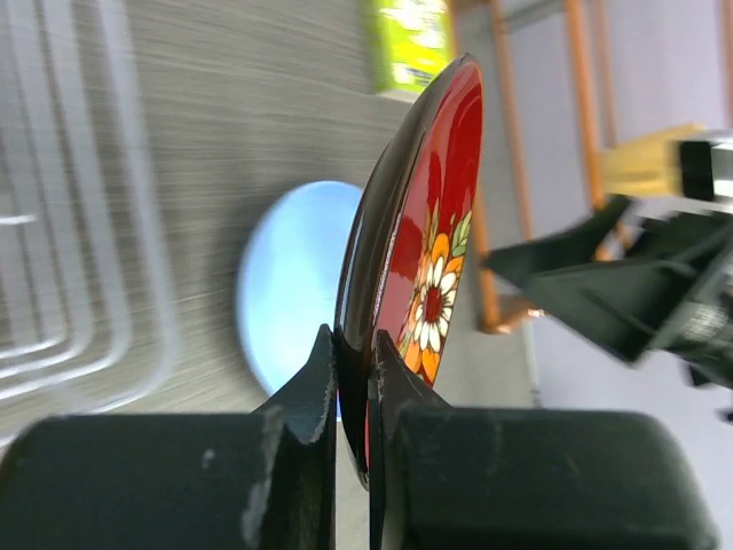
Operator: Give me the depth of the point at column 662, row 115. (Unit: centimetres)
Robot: Maybe 66.6 centimetres.
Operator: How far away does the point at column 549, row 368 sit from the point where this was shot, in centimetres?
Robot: About 84.9 centimetres from the camera.
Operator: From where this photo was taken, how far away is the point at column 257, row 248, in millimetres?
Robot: Its depth is about 315 millimetres.
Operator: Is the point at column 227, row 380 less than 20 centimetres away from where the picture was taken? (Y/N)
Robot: N
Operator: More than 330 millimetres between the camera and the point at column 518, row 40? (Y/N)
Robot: Y
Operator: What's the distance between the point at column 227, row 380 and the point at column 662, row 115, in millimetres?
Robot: 717 millimetres
